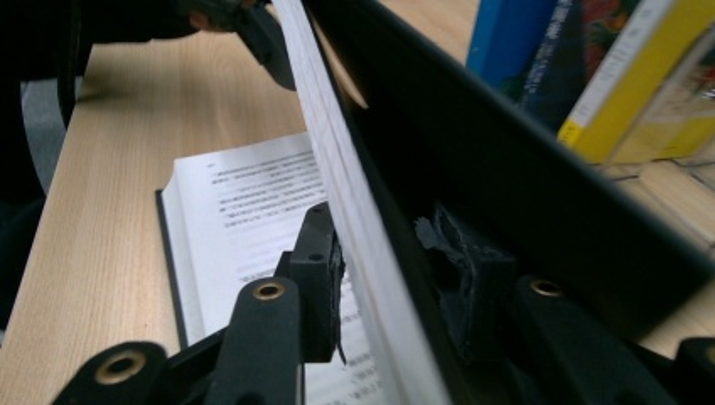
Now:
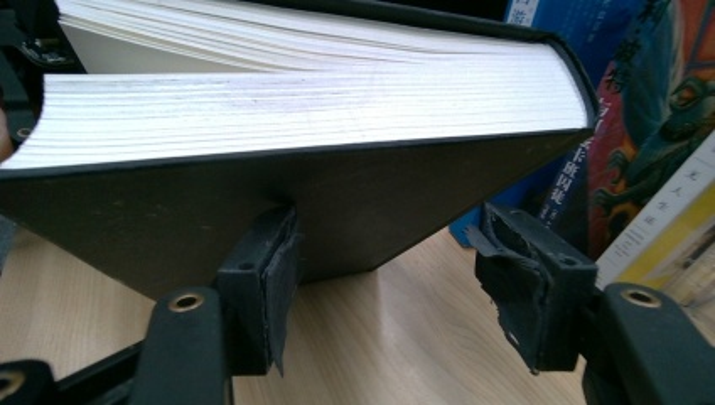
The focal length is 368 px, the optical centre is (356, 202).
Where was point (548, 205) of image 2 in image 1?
[544, 43]
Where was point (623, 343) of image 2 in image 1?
on the gripper
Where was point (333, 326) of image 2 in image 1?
hidden
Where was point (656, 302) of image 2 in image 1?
on the gripper
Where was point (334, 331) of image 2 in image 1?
hidden
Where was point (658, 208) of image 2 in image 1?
[641, 18]
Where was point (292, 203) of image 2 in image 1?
moved
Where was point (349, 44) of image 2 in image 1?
out of view
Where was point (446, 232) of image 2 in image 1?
hidden
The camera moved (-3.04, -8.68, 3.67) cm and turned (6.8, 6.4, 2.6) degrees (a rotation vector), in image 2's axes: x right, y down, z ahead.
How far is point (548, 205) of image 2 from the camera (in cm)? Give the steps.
Match in image 1: (544, 43)
Lens distortion: small
Without the rotation = (544, 43) rotated by (-6.8, -6.4, -2.6) degrees = (482, 92)
Disparity in y = 92 - 205 = -113 px
Pixels from centre = 92 - 202 = -110 px
Depth = (focal length * move down - pixels from centre * move ahead) / disparity = (368 * (-8.68) - (-110) * 3.67) / (-113) = (-3194.24 - (-403.7)) / (-113) = -2790.54 / (-113) = 24.7 cm
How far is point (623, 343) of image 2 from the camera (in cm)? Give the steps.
Match in image 1: it moves with the camera, so can't triangulate
Depth by eye ≈ 5.5 cm
